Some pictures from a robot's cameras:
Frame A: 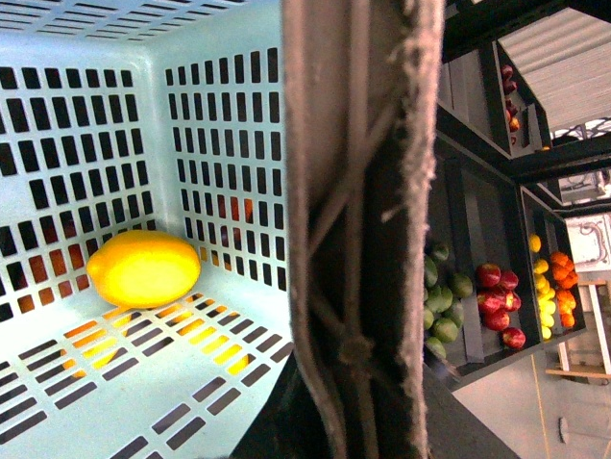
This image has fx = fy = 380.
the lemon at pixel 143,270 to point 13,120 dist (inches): 5.0
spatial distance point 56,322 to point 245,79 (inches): 8.9
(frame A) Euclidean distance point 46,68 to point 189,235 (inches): 6.3
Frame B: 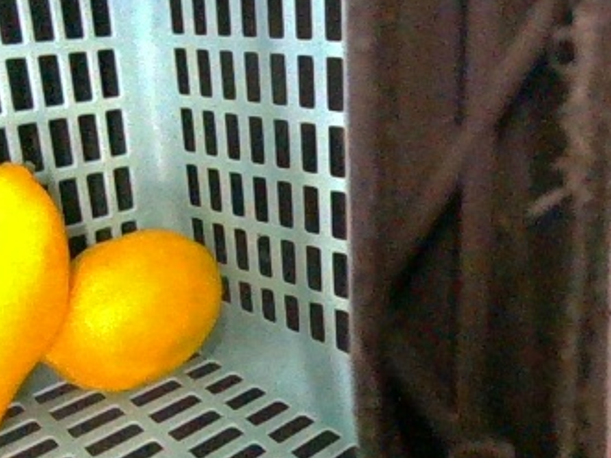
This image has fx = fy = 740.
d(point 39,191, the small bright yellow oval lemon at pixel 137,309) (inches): 2.5
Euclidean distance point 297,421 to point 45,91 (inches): 7.1
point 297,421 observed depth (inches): 12.8
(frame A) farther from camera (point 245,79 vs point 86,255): point 86,255
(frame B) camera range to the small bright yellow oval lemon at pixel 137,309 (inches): 12.7
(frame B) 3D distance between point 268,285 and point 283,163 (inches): 2.4
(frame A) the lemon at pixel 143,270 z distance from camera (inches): 11.1
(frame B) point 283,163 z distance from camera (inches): 12.1
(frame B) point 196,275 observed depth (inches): 13.7
